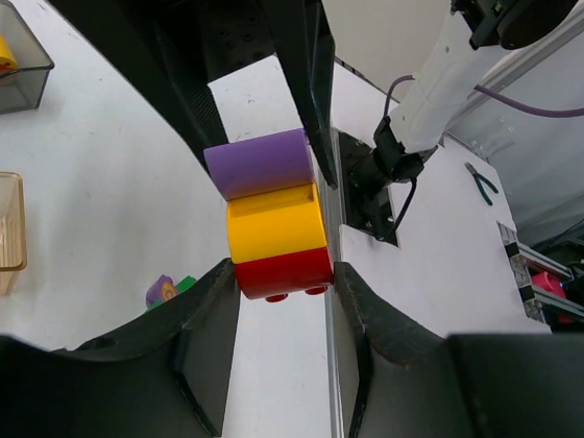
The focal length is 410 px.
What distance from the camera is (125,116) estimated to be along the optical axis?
18.91 inches

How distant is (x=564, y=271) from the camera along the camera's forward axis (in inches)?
39.79

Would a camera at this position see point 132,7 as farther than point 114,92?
No

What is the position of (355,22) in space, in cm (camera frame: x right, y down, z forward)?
(12.1, -37.5, 78.0)

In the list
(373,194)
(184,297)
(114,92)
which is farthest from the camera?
(373,194)

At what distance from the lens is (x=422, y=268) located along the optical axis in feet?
2.251

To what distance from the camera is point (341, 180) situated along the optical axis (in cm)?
65.8

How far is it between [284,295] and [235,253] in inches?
1.03

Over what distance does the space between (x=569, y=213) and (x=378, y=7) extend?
2307 mm

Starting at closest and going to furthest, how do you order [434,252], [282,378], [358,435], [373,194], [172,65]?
[358,435]
[172,65]
[282,378]
[373,194]
[434,252]

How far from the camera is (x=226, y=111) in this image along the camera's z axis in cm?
58.6

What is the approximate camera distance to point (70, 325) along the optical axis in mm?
346

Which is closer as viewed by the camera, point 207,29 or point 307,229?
point 307,229

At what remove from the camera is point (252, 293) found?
0.141 metres

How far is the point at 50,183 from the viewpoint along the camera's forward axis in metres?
0.393

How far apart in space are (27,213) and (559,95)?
3.612ft

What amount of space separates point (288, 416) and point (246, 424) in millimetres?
50

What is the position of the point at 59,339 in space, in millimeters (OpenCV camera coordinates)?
(-191, 99, 337)

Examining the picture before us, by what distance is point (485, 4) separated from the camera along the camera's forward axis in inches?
14.24

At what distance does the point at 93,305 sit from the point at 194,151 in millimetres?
264

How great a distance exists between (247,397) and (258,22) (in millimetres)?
350

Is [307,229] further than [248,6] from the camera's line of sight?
No

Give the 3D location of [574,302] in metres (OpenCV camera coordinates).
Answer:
(0.688, 0.205, 0.971)
